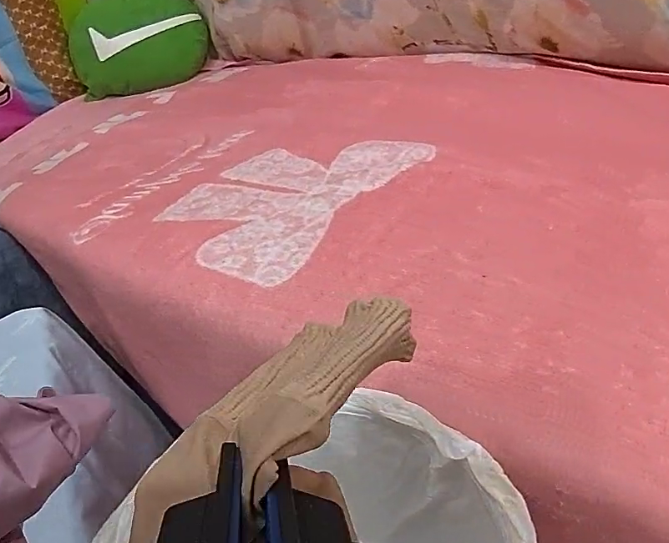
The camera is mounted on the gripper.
From this vantage point, how far off is pixel [402, 151] in millimeters? Number only.
553
which is nearer, pixel [644, 378] or pixel [375, 228]
pixel [644, 378]
Straight-line distance, pixel [291, 497] to pixel [31, 319] in millimeters? Number only.
527
Check which of pixel [291, 497] and pixel [31, 319] is farther from the camera.
pixel [31, 319]
Does pixel [421, 205] or pixel [240, 497] sit farther from the camera?
pixel [421, 205]
